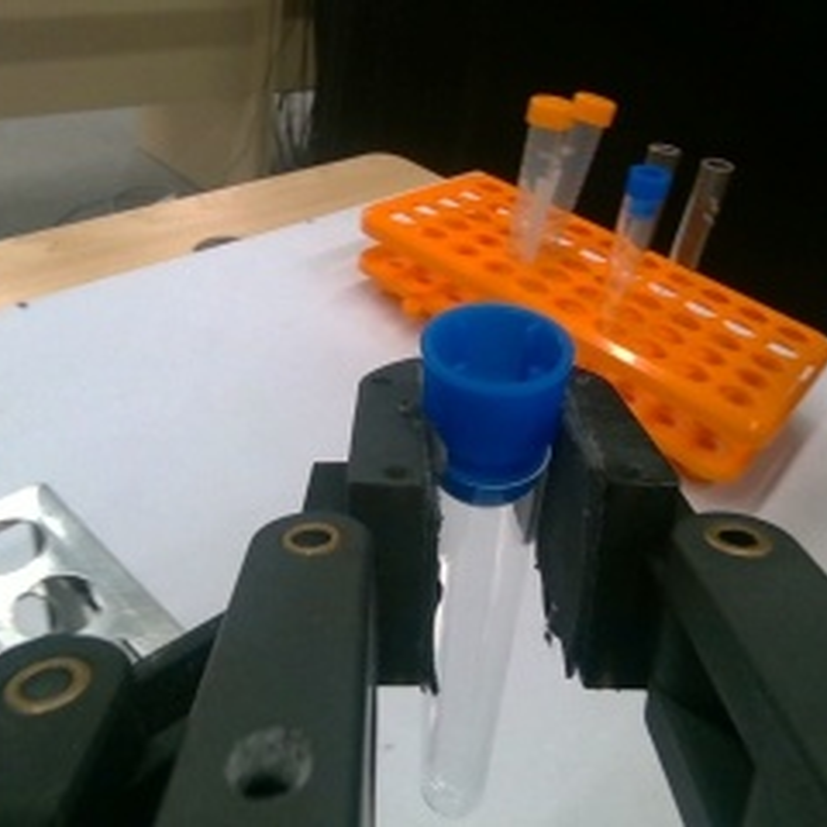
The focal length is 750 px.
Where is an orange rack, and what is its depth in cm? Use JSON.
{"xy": [711, 360], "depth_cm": 36.5}
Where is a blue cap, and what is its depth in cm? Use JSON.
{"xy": [497, 349], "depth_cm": 9.9}
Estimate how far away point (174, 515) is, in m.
0.29
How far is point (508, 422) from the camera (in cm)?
8.8
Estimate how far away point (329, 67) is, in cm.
140.6
